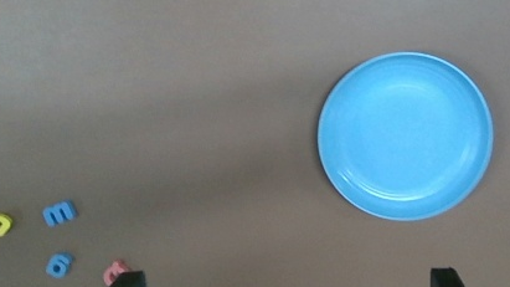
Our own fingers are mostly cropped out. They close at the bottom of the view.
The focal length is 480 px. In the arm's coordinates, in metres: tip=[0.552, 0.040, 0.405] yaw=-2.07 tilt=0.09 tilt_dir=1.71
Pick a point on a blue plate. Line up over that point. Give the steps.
Blue plate: at (407, 136)
Where the gripper would land: (332, 97)
Offset right in the picture ~ 0.088 m
Offset up in the picture ~ -0.050 m
Picture right, in the arm's axes = (cos(yaw), sin(yaw)) = (cos(-2.07), sin(-2.07)) = (-0.479, -0.878)
Picture up, in the arm's axes = (-sin(yaw), cos(yaw)) = (0.878, -0.479)
Move = offset right * picture right + offset up * picture up = 0.088 * (-0.479, -0.878) + (-0.050) * (0.878, -0.479) = (-0.086, -0.053) m
Goal = tip + move = (0.552, 0.040) + (-0.086, -0.053) = (0.466, -0.013) m
Distance to move = sqrt((-0.086)**2 + (-0.053)**2) = 0.101 m
Lined up to begin with (within 0.02 m)? 0.101 >= 0.02, so no
